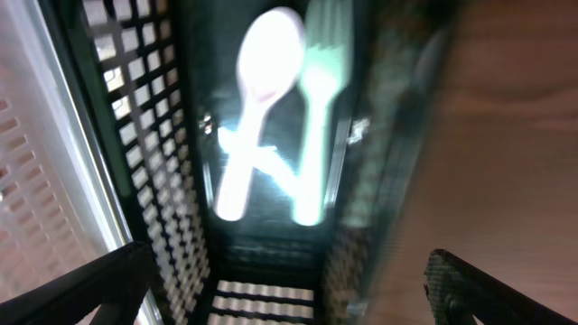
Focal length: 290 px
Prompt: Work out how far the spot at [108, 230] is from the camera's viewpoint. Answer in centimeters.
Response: 13.4 cm.

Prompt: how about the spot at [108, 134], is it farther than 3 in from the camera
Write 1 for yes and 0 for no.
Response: 1

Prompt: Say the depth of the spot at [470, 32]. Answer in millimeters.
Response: 161 mm.

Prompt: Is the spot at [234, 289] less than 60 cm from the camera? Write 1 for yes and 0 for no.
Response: 1

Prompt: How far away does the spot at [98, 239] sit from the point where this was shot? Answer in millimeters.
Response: 277 mm.

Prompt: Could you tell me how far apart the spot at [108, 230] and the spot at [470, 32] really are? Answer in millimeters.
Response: 213 mm.

